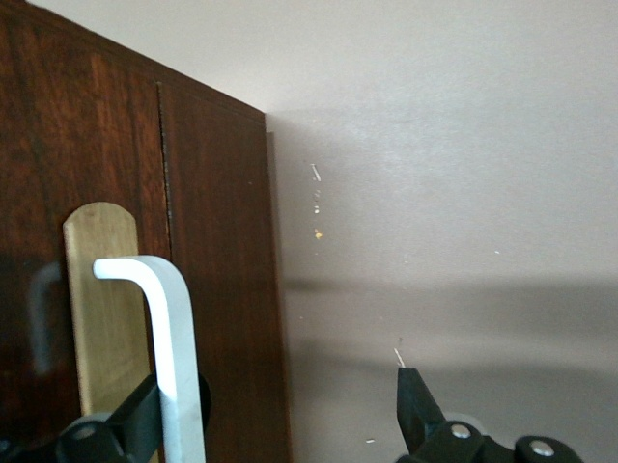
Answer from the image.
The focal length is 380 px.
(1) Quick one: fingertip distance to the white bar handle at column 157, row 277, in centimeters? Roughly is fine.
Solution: about 7 centimeters
